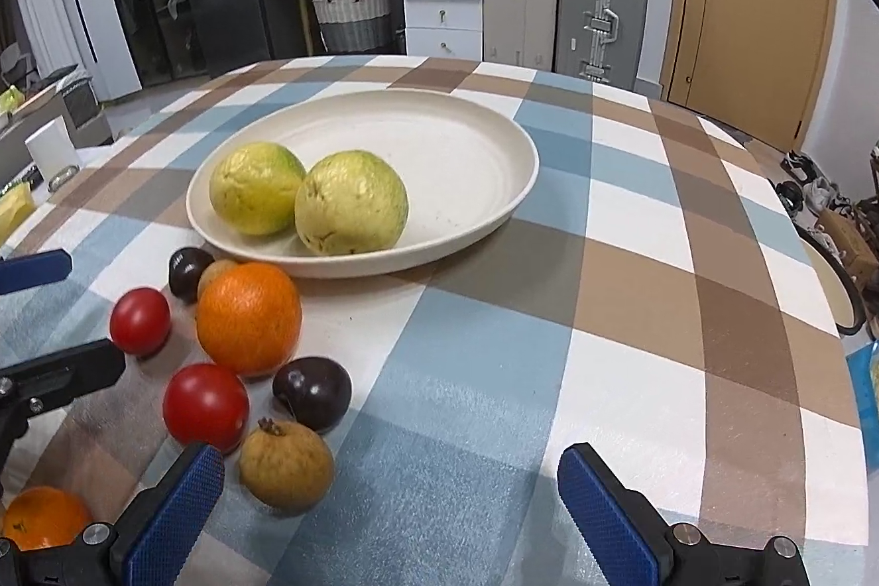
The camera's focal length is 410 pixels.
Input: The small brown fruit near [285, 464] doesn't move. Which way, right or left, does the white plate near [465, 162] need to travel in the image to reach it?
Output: Left.
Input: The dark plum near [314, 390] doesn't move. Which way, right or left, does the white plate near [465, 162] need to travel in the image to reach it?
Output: Left.
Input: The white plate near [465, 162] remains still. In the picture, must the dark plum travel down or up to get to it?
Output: Up.
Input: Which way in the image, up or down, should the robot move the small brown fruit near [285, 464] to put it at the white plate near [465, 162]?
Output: Up.
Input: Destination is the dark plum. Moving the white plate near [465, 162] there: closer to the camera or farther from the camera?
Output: Closer.
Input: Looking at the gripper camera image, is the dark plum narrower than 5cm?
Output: Yes.
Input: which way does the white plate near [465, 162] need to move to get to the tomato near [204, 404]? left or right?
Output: Left.
